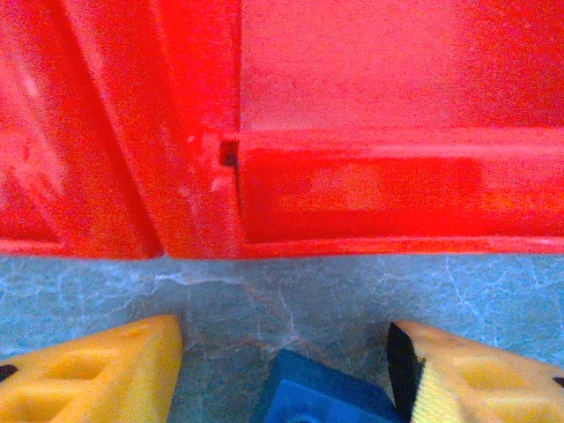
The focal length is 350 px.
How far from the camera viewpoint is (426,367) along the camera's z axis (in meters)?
0.069

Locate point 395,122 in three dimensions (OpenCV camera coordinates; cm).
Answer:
(3.2, -2.5, 9.5)

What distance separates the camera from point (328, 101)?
0.311 ft

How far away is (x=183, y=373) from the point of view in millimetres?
95

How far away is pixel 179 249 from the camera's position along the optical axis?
0.199 feet

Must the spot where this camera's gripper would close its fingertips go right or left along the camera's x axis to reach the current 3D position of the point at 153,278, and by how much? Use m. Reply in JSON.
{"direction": "left", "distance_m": 0.035}

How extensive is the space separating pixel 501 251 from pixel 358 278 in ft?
0.126

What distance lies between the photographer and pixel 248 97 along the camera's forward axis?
0.309 feet

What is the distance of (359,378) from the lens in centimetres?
9.5

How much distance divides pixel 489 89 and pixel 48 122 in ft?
0.344

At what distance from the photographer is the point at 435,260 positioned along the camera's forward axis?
9.7 cm

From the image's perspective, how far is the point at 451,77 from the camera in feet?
0.313

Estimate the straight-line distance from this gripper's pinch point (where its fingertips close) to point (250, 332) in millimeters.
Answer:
9

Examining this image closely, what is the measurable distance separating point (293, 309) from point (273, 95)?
59 millimetres

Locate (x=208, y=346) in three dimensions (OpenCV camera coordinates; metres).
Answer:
(-0.019, 0.037, 0.095)

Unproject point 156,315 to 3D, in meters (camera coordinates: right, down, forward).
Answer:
(-0.033, 0.028, 0.094)

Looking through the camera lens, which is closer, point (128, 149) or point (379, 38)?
point (128, 149)

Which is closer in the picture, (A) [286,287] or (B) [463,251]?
(B) [463,251]

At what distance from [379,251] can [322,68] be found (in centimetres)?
5.6

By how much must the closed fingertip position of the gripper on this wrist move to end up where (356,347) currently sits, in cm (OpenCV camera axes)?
(2.1, 0.3, 0.2)

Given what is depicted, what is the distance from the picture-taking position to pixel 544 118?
95 millimetres

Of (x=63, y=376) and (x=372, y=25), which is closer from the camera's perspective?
(x=63, y=376)

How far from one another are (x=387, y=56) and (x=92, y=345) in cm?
10.4

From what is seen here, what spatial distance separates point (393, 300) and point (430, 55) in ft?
0.226

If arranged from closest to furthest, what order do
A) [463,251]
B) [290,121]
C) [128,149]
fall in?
[128,149] → [463,251] → [290,121]

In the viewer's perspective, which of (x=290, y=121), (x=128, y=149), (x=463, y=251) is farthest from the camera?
(x=290, y=121)
